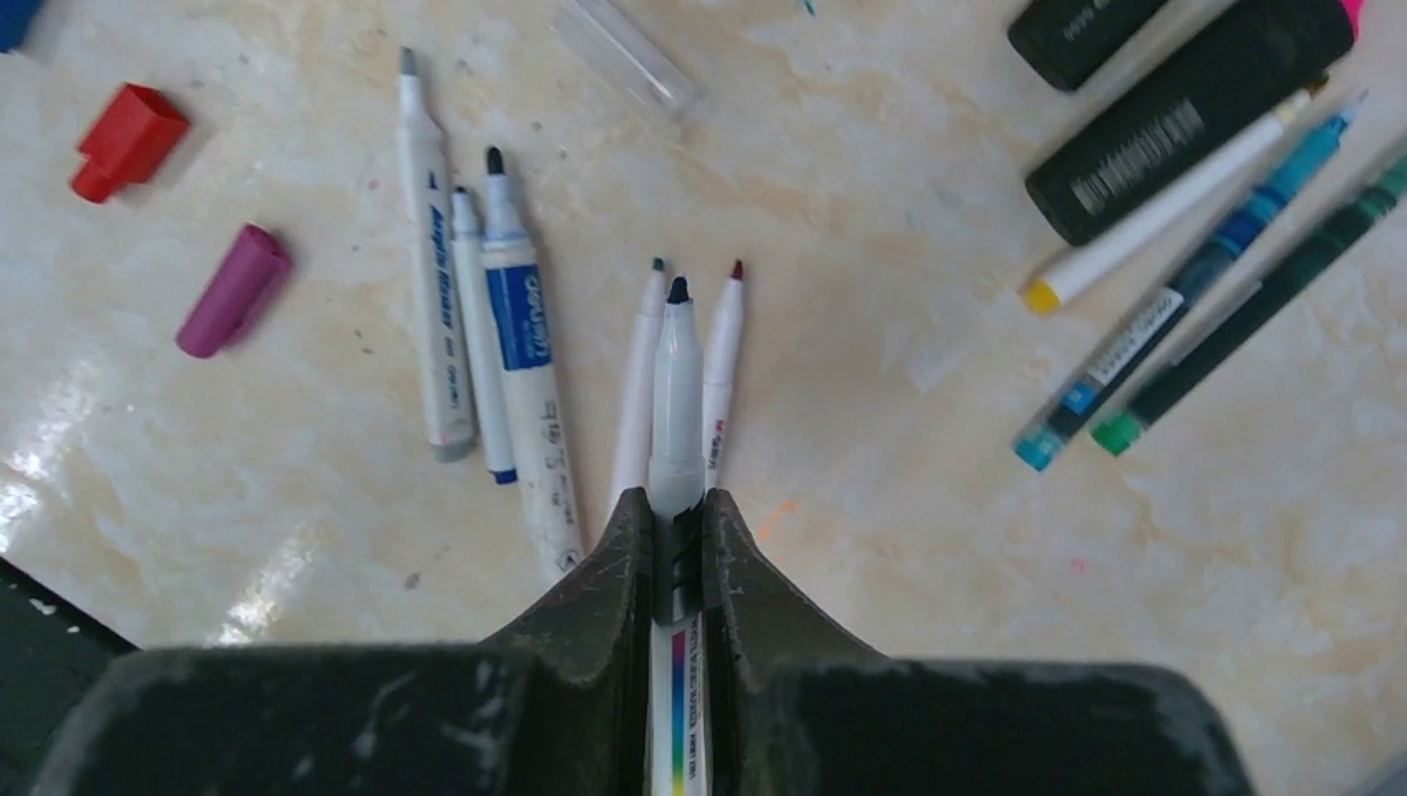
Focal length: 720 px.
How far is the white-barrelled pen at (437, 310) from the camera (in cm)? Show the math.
Actual span ≈ 11.2 cm
Endpoints: (409, 48), (453, 460)
Apparent span = √((453 - 409)² + (460 - 48)²) = 414 px
Distance from the camera = focal length · actual span / apparent span = 720 · 11.2 / 414 = 19.5 cm
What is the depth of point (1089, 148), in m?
0.180
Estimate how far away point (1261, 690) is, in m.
0.230
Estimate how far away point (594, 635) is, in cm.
7.6
